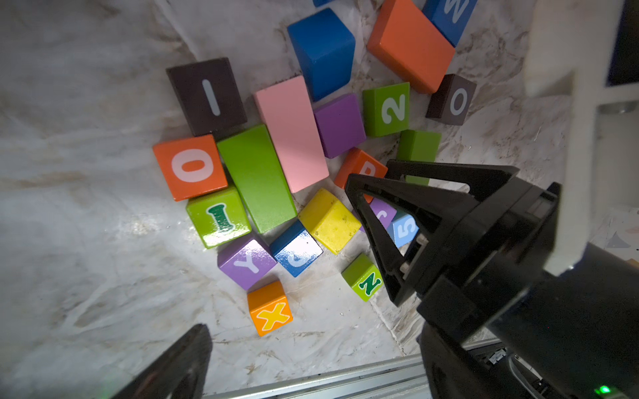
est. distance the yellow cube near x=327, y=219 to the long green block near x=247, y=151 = 6.3 cm.
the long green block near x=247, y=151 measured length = 5.9 cm.
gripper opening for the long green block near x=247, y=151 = 2.8 cm.
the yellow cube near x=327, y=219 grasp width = 3.8 cm.
